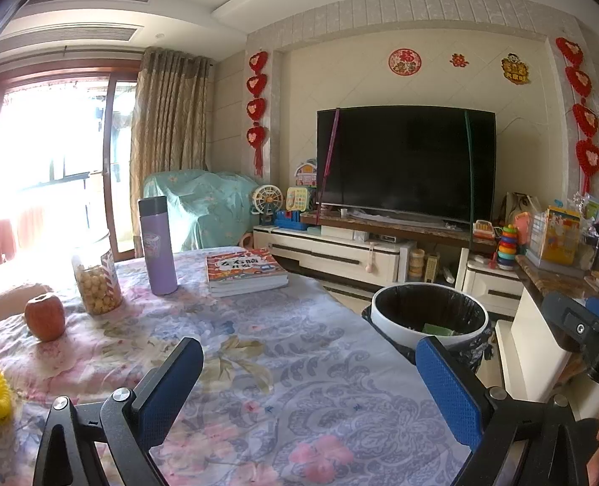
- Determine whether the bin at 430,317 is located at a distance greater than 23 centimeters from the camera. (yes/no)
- Yes
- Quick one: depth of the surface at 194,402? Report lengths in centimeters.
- 21.2 centimeters
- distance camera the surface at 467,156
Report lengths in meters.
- 1.159 meters
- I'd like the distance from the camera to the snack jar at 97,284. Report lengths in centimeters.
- 36.1 centimeters
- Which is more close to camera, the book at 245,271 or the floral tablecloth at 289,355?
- The floral tablecloth
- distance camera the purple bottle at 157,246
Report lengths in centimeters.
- 43.7 centimeters
